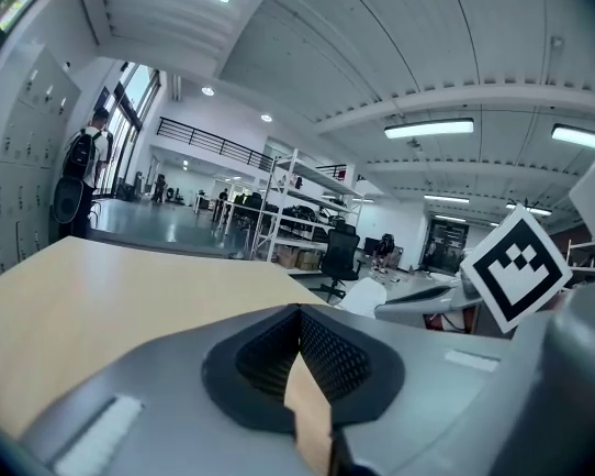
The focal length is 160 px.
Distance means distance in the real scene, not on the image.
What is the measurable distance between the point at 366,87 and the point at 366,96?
165 millimetres

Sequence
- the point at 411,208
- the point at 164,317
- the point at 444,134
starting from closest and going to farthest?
the point at 164,317 < the point at 444,134 < the point at 411,208

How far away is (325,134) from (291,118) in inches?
33.90

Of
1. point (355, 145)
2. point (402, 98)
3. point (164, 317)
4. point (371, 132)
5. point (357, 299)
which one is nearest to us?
point (357, 299)

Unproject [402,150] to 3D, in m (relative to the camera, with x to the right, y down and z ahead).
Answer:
(2.112, -1.739, 2.726)

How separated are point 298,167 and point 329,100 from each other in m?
1.17

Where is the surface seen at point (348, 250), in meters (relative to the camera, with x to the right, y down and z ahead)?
(0.752, 0.183, 2.384)

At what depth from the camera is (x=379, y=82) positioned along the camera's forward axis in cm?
138.6

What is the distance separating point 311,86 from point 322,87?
15.8cm

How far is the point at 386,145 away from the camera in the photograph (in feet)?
9.02

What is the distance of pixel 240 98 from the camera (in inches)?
77.75

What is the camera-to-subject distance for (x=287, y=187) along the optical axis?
7.280 ft

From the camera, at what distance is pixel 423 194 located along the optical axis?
425.6 cm

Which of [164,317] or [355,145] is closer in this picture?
[164,317]

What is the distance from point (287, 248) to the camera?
2.63m

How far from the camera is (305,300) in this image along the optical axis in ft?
1.98

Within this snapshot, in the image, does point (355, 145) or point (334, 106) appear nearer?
point (334, 106)

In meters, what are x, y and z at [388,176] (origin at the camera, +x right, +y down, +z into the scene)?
(2.571, -1.718, 4.150)

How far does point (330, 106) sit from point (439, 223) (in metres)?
5.52

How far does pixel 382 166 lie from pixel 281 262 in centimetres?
328.0

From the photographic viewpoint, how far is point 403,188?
15.019ft

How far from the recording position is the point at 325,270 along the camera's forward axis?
84.78 inches

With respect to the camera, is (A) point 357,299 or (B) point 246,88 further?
(B) point 246,88
